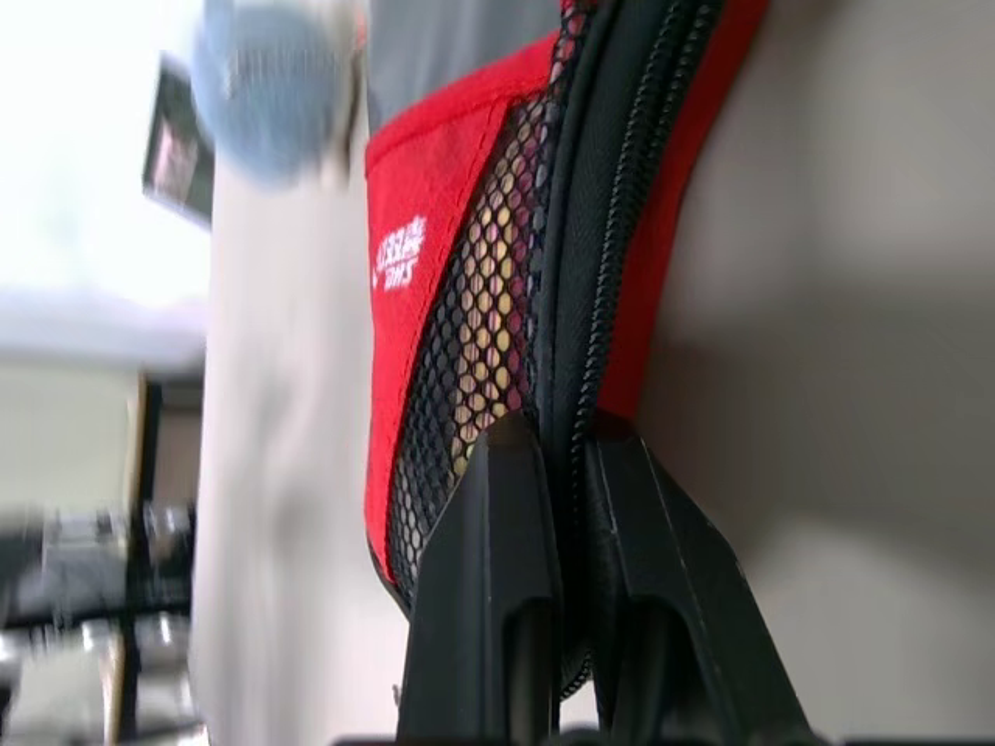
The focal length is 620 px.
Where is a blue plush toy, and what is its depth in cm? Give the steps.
Location: (274, 81)
Edge pixels: (193, 92), (356, 92)
Span in the image = 356 - 193 = 163 px
Physical span ≈ 7.2 cm
Distance from the camera = focal length · physical span / span in the image = 620 · 7.2 / 163 = 27.4 cm
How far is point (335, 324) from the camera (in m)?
0.292
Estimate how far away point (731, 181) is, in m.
0.100
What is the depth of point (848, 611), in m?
0.087
